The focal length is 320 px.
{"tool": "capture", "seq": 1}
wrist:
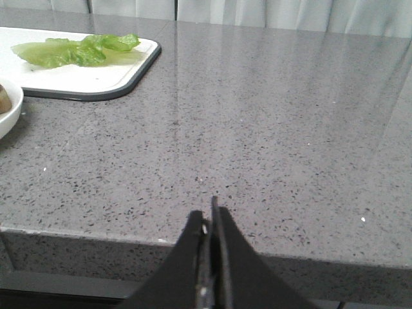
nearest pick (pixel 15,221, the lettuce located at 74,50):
Pixel 15,221
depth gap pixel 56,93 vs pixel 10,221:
14.3 centimetres
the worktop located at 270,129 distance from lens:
31.1 centimetres
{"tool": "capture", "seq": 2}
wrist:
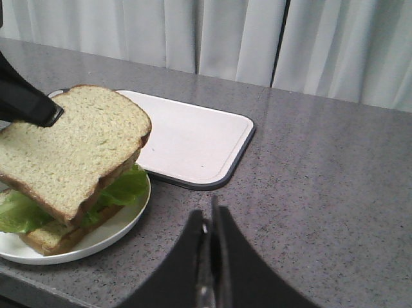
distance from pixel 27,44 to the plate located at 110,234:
80.7 centimetres
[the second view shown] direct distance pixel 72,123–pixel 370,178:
41.0 centimetres
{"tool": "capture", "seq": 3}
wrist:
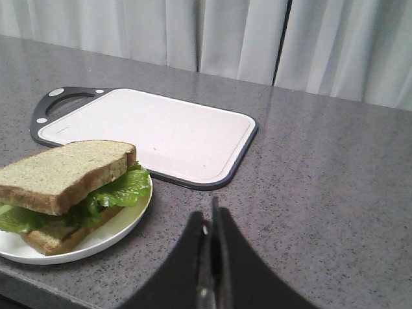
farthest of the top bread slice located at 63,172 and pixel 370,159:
Pixel 370,159
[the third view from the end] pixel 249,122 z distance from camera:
32.1 centimetres
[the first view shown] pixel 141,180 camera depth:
23.3 centimetres
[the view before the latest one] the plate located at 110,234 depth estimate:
32.8 centimetres
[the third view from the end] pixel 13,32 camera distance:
53.0 centimetres
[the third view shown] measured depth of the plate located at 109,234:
33.0 centimetres
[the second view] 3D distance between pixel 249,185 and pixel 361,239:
14.4 centimetres
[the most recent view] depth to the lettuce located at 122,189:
33.8 centimetres
